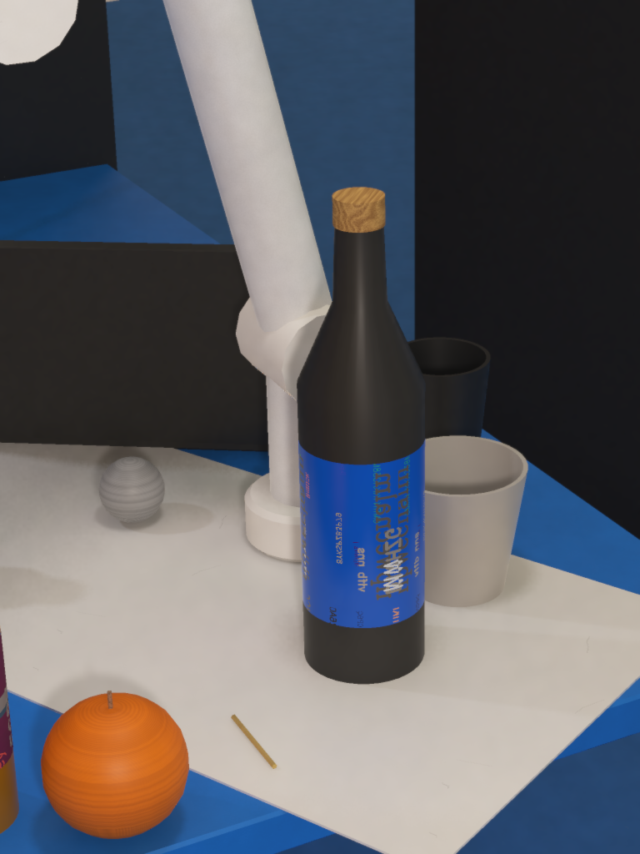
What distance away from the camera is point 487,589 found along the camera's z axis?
1255mm

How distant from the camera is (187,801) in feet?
3.52

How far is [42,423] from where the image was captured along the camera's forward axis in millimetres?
1479

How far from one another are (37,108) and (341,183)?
2.17m

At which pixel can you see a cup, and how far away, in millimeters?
(470, 521), 1218 millimeters

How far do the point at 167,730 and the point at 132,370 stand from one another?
452mm

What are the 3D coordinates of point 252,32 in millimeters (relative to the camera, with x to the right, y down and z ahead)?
(-41, -240, 1165)

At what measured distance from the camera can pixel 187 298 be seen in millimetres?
1365

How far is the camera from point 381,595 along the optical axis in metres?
1.15

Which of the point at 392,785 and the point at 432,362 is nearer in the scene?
the point at 392,785

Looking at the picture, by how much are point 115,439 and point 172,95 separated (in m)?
3.56

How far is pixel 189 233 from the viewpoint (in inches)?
76.50

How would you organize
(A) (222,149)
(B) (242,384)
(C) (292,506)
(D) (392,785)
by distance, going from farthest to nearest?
(B) (242,384) > (C) (292,506) > (A) (222,149) > (D) (392,785)

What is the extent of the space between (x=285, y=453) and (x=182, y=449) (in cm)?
20.2

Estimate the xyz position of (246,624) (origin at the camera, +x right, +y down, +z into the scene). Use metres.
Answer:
(-0.048, 0.128, 1.242)

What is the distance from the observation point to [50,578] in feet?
4.27

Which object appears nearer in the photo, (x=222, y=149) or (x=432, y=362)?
(x=222, y=149)

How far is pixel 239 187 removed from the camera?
1.20 metres
